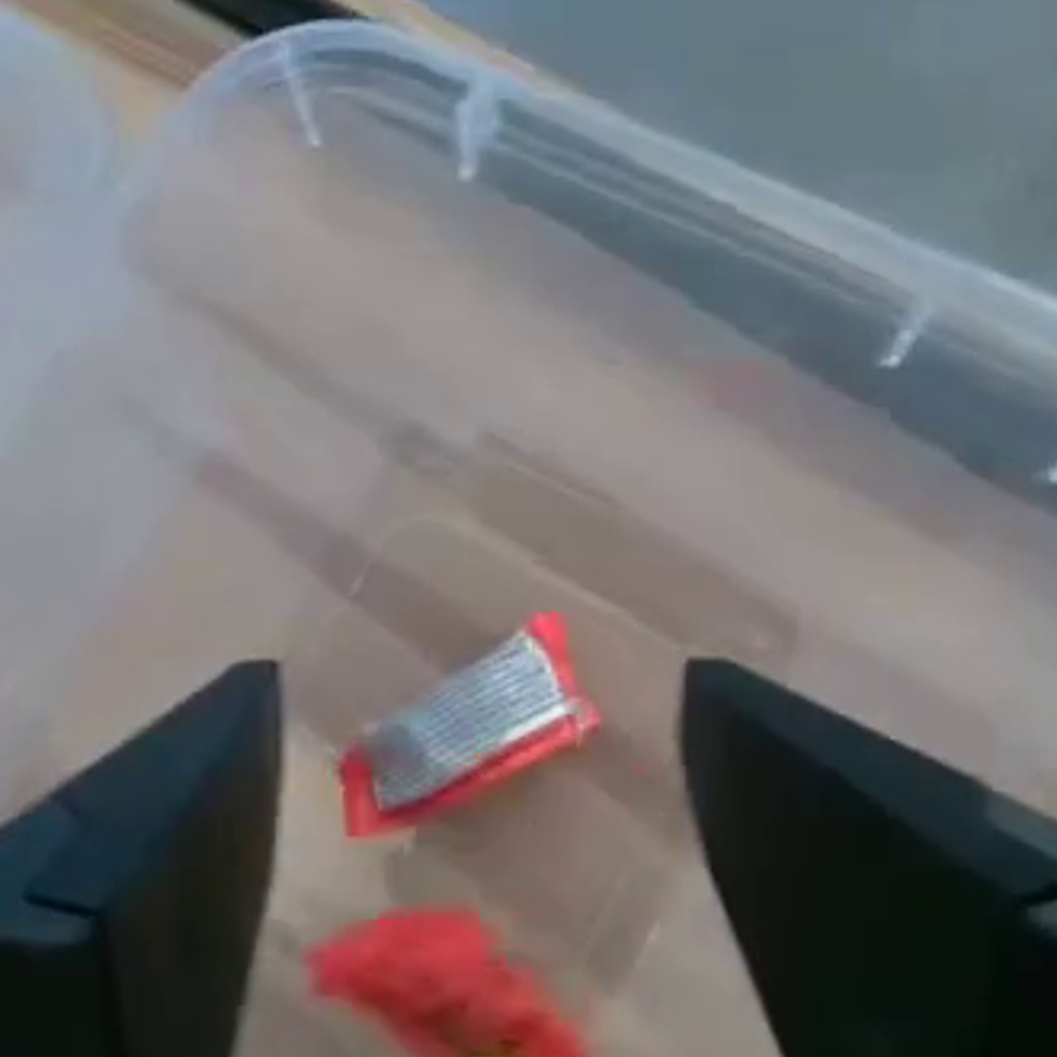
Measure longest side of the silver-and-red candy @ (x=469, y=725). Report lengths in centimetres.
Approximately 7.7 cm.

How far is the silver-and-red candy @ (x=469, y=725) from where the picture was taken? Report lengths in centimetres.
Approximately 30.7 cm.

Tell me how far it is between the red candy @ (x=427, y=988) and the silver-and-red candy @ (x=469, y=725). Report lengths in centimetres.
Approximately 7.3 cm.

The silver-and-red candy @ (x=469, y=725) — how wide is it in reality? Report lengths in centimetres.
Approximately 3.2 cm.

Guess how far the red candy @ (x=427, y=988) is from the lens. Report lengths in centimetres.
Approximately 28.5 cm.

